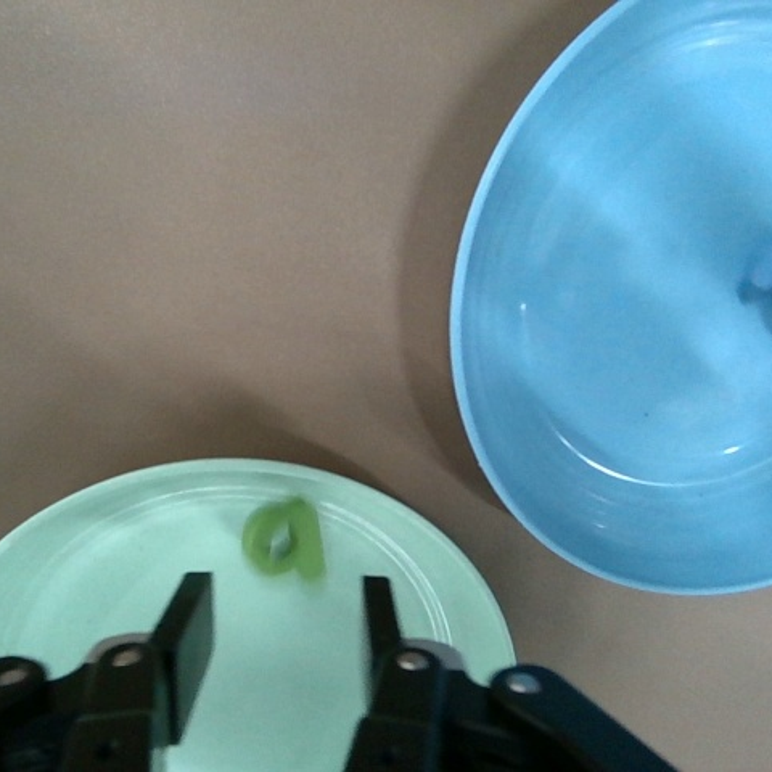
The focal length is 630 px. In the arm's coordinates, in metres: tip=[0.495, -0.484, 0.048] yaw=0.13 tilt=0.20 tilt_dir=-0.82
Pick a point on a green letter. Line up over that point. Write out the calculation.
Green letter: pixel (282, 539)
Where the gripper would land: (277, 541)
Gap right in the image ≈ 0.001 m
Gap up in the image ≈ 0.000 m
Image right, in the arm's axes = (cos(yaw), sin(yaw)) = (cos(0.13), sin(0.13)) = (0.992, 0.130)
Image up, in the arm's axes = (-sin(yaw), cos(yaw)) = (-0.130, 0.992)
Move = gap right × image right + gap up × image up = 0.001 × (0.992, 0.130) + 0.000 × (-0.130, 0.992) = (0.001, 0.000) m
New position = tip + move = (0.495, -0.484) + (0.001, 0.000) = (0.496, -0.484) m
Distance to move = √(0.001² + 0.000²) = 0.001 m
Already lined up (within 0.02 m)? 0.001 < 0.02, so yes
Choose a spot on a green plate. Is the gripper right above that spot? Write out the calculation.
Green plate: pixel (47, 563)
Where the gripper would land: (277, 541)
Gap right in the image ≈ -0.075 m
Gap up in the image ≈ 0.000 m
Image right, in the arm's axes = (cos(yaw), sin(yaw)) = (cos(0.13), sin(0.13)) = (0.992, 0.130)
Image up, in the arm's axes = (-sin(yaw), cos(yaw)) = (-0.130, 0.992)
Move = gap right × image right + gap up × image up = -0.075 × (0.992, 0.130) + 0.000 × (-0.130, 0.992) = (-0.074, -0.010) m
New position = tip + move = (0.495, -0.484) + (-0.074, -0.010) = (0.421, -0.494) m
Distance to move = √((-0.074)² + (-0.010)²) = 0.075 m
Lined up (within 0.02 m)? 0.075 ≥ 0.02, so no
